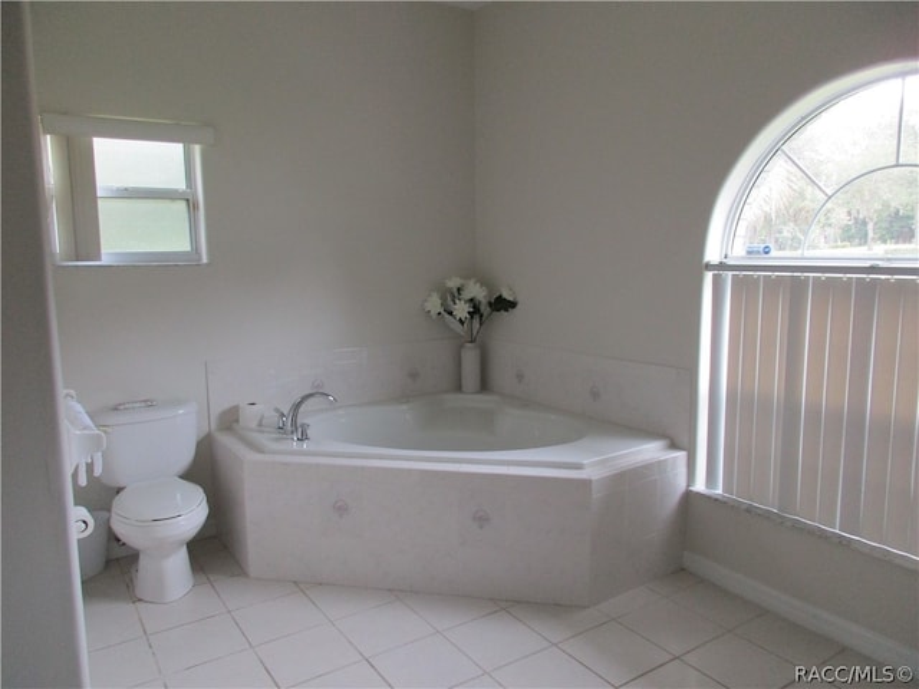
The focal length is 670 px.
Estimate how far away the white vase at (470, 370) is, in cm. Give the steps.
Edge pixels: (470, 342), (471, 393)
Physical size: about 29.5 cm
Size in the image = sqrt((471 - 470)^2 + (393 - 342)^2) = 51 px
Distance = focal length * physical size / size in the image = 670 * 29.5 / 51 = 387.5 cm
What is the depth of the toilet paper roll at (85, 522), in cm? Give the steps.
Edge pixels: (78, 505), (84, 538)
Physical size: about 6.5 cm
Size in the image = sqrt((84 - 78)^2 + (538 - 505)^2) = 34 px
Distance = focal length * physical size / size in the image = 670 * 6.5 / 34 = 128.1 cm
